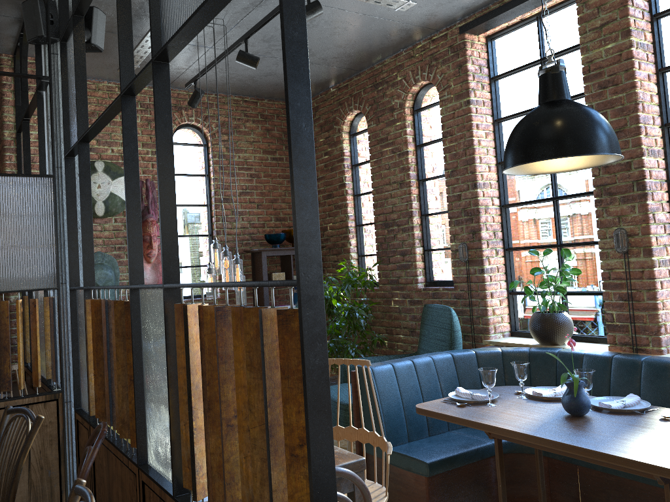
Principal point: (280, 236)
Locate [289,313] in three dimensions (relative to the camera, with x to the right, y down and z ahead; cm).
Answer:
(2, 15, 109)

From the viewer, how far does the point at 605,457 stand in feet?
7.33

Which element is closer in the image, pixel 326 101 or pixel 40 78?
pixel 40 78

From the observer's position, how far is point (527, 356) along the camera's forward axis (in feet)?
12.4

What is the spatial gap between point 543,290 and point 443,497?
1567 millimetres

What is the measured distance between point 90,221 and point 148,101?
10.7 ft

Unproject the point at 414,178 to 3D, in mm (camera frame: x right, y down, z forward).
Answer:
(1184, -507, 5090)

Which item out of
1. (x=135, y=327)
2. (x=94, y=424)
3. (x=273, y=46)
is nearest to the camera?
(x=135, y=327)

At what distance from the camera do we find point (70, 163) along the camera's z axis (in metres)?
2.90

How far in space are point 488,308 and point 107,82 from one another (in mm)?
3916

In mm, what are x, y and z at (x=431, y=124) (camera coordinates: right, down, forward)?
(1313, -972, 5014)

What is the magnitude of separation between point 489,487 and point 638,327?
130 cm

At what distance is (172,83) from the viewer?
5618 mm

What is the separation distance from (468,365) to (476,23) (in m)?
2.56

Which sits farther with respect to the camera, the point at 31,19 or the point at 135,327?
the point at 31,19

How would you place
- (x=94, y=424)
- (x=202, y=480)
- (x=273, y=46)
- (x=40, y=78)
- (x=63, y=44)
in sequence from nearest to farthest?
(x=202, y=480) < (x=94, y=424) < (x=63, y=44) < (x=40, y=78) < (x=273, y=46)

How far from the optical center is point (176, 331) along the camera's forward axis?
62.7 inches

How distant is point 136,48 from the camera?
4.34m

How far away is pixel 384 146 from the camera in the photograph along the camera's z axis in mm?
5331

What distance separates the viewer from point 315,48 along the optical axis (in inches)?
195

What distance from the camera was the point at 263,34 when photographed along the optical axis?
4.58 meters

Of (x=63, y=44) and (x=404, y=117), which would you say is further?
(x=404, y=117)

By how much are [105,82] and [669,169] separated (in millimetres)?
4538
